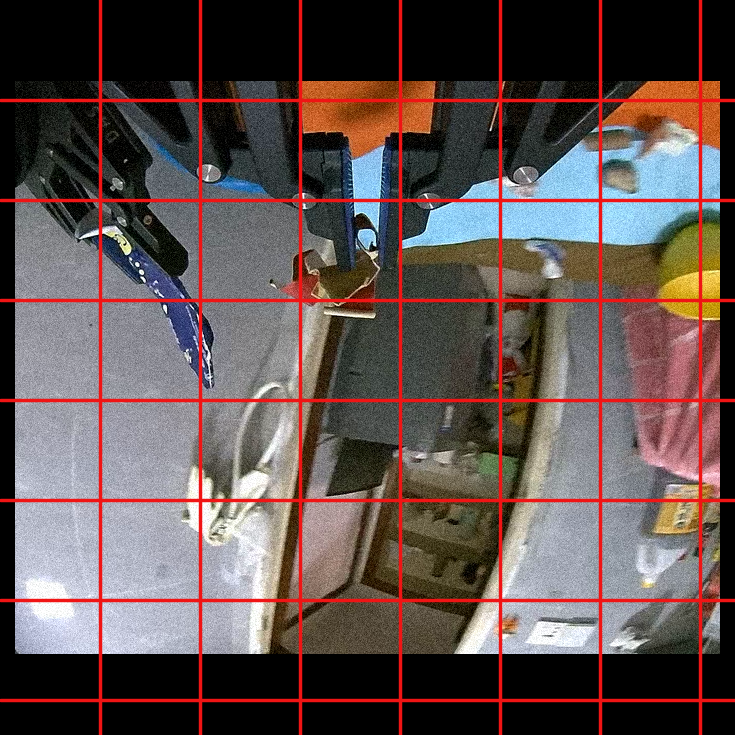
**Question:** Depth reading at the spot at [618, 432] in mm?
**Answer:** 528

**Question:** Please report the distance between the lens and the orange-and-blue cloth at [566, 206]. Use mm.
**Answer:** 218

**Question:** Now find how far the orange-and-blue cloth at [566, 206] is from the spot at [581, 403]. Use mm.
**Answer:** 530

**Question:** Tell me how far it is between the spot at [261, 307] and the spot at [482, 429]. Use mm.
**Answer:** 1255

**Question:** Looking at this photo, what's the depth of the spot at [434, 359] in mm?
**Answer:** 1160

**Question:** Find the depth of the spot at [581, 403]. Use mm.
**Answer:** 588

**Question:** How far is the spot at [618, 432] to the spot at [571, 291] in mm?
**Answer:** 359

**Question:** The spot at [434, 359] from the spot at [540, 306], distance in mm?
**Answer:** 760

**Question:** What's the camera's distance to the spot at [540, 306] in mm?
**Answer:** 1440

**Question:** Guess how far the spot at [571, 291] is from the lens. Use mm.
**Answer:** 634

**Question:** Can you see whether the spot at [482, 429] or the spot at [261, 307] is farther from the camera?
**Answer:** spot at [482, 429]

